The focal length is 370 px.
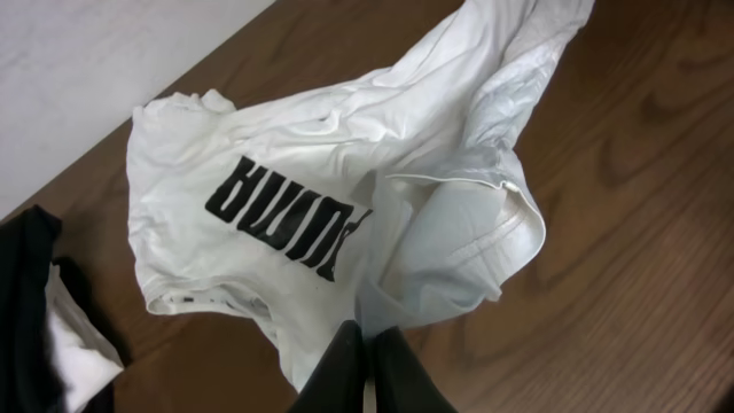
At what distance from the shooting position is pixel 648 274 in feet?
1.09

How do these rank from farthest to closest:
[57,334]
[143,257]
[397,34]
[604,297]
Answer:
1. [397,34]
2. [143,257]
3. [57,334]
4. [604,297]

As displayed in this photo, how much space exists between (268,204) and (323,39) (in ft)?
0.89

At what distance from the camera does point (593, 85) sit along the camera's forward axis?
0.42 m

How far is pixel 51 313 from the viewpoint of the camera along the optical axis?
0.37 meters

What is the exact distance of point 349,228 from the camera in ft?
1.35

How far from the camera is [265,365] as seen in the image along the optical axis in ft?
1.23

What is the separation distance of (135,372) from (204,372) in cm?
8.4

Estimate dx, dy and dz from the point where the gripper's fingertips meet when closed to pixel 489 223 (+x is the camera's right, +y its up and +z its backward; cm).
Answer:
(10.9, 2.0, -24.2)

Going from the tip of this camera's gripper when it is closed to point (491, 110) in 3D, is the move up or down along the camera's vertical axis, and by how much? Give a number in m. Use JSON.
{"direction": "up", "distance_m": 0.137}

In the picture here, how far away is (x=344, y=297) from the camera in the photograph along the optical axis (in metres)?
0.39

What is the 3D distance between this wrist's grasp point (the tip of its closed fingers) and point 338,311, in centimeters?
29.5

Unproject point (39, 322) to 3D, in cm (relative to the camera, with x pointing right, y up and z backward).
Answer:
(-32.1, -11.2, -35.8)

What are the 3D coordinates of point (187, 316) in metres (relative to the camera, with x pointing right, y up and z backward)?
(-0.203, -0.121, -0.413)

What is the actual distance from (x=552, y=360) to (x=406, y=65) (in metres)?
0.35

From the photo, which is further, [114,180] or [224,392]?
[114,180]

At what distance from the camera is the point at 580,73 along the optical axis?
43.5 cm

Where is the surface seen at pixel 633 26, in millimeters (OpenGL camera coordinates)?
(320, 219, -447)

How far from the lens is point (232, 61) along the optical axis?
575 mm

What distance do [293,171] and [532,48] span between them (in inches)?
12.39

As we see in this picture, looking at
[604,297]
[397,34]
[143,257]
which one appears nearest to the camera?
[604,297]

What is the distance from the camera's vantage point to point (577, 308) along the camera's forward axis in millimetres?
335

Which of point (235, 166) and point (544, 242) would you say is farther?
point (235, 166)

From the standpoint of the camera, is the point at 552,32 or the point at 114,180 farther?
the point at 114,180

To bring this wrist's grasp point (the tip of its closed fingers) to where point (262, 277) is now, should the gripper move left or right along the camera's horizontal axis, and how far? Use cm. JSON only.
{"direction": "left", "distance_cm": 11.9}

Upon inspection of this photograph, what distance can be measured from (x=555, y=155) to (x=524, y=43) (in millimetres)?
141

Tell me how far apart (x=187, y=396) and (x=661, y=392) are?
431 mm
